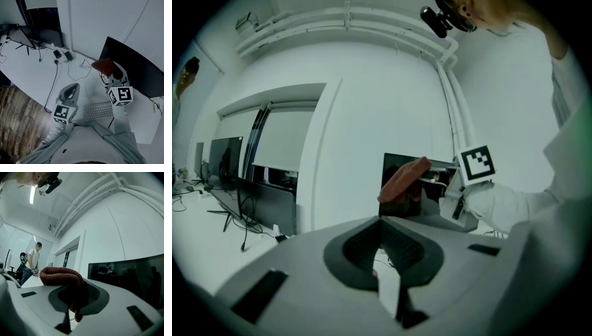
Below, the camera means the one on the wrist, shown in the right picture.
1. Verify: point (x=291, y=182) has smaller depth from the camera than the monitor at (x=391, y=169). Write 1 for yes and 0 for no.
0
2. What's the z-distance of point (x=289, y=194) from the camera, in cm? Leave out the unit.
36.8
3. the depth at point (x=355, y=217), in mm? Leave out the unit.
520
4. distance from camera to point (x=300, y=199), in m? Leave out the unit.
0.444
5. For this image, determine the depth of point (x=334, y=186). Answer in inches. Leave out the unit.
20.4
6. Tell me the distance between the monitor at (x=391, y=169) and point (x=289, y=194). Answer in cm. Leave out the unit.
49.2
